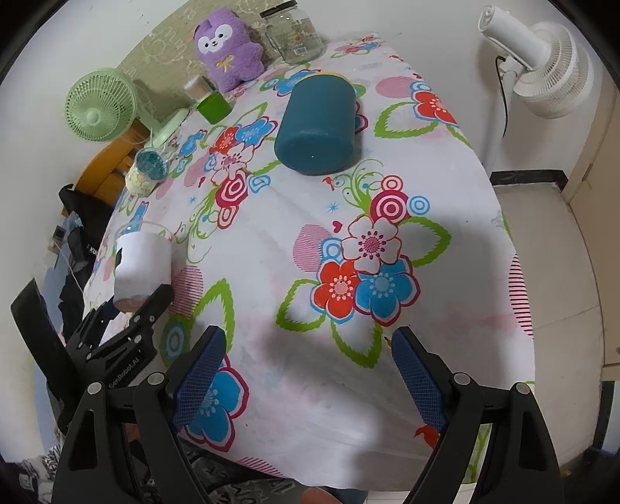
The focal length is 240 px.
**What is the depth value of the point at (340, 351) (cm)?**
about 13.9 cm

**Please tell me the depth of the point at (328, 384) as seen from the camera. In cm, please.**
about 13.3 cm

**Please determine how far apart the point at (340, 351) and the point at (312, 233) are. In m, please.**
about 0.087 m

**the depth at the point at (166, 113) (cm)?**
about 53.3 cm

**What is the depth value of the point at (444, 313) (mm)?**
about 122 mm

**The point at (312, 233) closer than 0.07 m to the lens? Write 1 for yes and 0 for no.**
0

